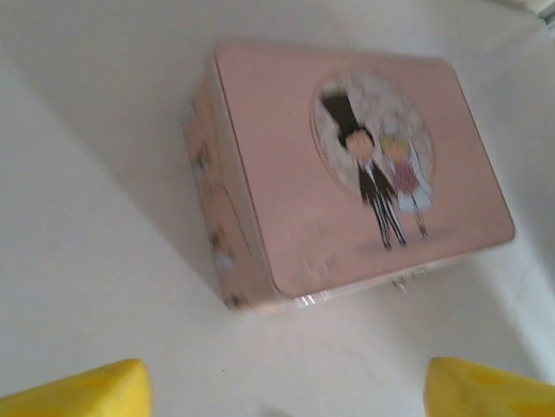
Which one's further back, the surface at (121, 259) or the surface at (509, 344)? Answer in a sentence.
Answer: The surface at (509, 344), it's more distant.
Give me the depth of the surface at (370, 352). Answer in a sentence.
Answer: The surface at (370, 352) sits about 355 mm away.
Please determine whether the surface at (365, 122) is closer to the camera than the surface at (8, 410).
Answer: nope
Camera-to-surface at (539, 86) range? Tell me briefly.
Answer: Close to 640 mm.
So how far is the surface at (8, 410) from the surface at (370, 352)? Answer in a sentence.
Answer: I'd say 326 mm.
Tell me how far it is between the surface at (13, 354) and the surface at (509, 344). Answer in a sentence.
Answer: I'd say 448 mm.
What depth would a depth sensor at the camera report for the surface at (13, 354)? Answer in a sentence.
Answer: That's 246 mm.
The surface at (365, 122) and the surface at (121, 259): distance? Answer in a sentence.
Answer: They're about 204 mm apart.
